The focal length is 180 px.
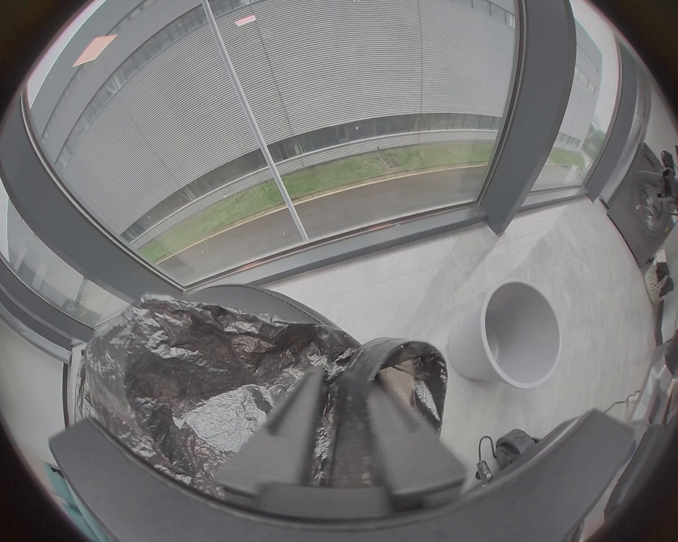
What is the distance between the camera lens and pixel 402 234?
61.1cm

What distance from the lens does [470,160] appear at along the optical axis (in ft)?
1.62

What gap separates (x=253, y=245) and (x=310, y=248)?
0.19 metres

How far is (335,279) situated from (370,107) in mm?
494

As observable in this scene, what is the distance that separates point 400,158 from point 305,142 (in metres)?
0.27

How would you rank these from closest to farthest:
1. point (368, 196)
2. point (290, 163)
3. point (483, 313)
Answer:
point (483, 313), point (290, 163), point (368, 196)

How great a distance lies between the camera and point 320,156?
400 millimetres

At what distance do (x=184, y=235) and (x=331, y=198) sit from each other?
1.488 ft

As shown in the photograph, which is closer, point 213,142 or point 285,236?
point 213,142

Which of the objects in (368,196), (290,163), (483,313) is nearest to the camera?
(483,313)

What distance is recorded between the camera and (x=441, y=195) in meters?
0.60

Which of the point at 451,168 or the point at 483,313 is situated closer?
the point at 483,313

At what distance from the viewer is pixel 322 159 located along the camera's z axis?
1.339 feet

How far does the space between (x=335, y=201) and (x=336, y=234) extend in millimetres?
131

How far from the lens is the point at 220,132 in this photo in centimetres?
27.9

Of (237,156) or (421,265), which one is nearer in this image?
(237,156)

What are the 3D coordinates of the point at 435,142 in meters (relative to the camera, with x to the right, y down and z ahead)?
(0.277, -0.375, 0.427)

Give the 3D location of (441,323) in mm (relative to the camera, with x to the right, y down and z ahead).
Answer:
(304, 156, 501)

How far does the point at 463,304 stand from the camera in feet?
1.68

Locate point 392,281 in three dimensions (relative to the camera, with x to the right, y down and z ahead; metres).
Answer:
(0.170, 0.030, 0.580)

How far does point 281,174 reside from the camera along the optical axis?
408mm

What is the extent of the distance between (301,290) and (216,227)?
33.0 cm

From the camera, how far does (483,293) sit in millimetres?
516
